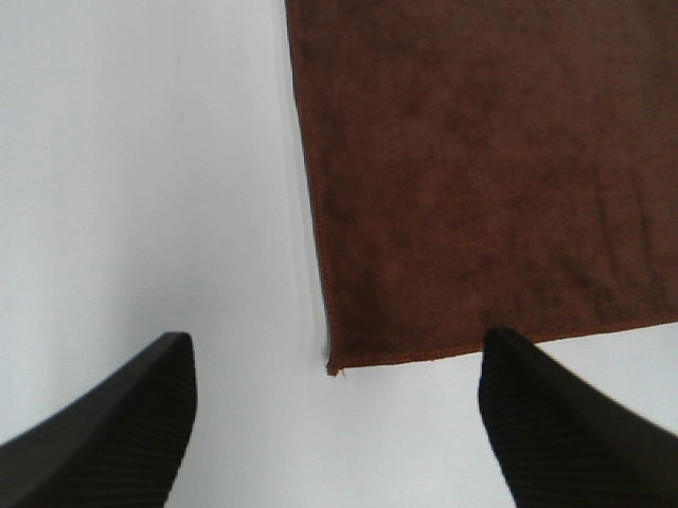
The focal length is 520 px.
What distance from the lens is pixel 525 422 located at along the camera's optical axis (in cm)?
9.8

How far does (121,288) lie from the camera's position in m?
0.228

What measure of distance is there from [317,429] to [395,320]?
0.064 m

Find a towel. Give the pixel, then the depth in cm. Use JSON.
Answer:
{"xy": [487, 170], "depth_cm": 30.3}

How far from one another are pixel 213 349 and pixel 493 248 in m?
0.160

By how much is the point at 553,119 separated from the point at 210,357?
247 mm

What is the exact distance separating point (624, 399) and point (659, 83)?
21.7cm

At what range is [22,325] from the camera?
213mm

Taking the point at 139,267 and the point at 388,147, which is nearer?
the point at 139,267

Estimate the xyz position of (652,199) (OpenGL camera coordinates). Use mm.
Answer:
(203, 20, -340)

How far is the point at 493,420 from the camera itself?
0.114 meters

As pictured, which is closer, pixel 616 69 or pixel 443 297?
pixel 443 297

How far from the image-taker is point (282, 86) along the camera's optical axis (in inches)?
10.83

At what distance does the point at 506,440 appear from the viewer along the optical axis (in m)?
0.107

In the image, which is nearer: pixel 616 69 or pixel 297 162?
pixel 297 162

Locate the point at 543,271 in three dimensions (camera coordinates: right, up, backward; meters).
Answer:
(0.118, -0.023, -0.300)

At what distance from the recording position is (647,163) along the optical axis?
345 mm

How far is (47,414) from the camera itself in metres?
0.209
